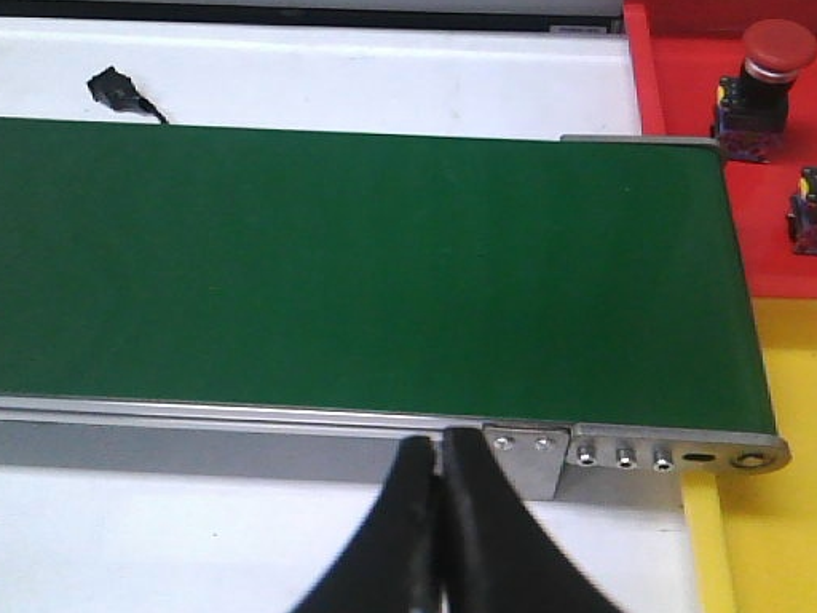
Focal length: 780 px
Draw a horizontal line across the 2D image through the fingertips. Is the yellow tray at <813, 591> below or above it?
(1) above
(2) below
2
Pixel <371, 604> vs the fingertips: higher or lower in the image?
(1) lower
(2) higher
1
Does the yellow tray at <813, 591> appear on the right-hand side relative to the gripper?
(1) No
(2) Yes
2
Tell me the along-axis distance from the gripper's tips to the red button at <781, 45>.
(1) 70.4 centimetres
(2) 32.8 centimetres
2
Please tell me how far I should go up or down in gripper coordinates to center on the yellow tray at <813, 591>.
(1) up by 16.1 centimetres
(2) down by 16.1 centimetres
2
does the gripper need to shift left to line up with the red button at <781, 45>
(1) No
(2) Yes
1
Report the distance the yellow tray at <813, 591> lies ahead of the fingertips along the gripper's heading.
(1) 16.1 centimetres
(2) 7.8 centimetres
1
